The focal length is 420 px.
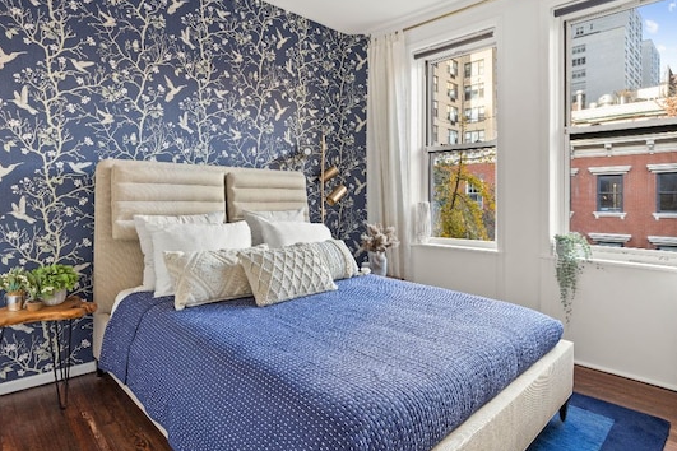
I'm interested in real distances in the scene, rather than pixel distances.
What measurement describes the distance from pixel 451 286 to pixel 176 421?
2.55m

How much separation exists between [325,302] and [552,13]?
253 centimetres

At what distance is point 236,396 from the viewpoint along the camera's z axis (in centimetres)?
135

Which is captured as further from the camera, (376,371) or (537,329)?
(537,329)

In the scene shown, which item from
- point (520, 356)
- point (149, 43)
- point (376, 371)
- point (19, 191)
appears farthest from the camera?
point (149, 43)

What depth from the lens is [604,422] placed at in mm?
2142

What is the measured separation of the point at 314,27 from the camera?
12.4ft

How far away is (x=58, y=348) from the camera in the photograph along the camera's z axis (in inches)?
97.7

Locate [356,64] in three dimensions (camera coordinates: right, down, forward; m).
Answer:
(0.17, -1.56, 4.06)

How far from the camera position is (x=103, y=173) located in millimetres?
2554

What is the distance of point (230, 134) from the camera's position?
3254mm

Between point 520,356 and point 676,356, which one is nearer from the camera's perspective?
point 520,356

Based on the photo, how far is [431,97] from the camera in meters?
3.88

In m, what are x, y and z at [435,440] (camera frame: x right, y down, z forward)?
(0.30, 0.66, 1.31)

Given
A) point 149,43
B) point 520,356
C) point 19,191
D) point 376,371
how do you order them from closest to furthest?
point 376,371 → point 520,356 → point 19,191 → point 149,43

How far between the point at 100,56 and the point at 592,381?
3662 mm

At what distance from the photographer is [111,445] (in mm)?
1930

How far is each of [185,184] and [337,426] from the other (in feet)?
7.02

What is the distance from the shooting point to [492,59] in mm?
3386

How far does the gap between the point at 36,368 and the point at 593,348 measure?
3484 millimetres

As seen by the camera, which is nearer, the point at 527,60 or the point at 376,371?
the point at 376,371

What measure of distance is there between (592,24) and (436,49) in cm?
120

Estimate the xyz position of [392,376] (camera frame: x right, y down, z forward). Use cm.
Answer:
(17, 48, 136)
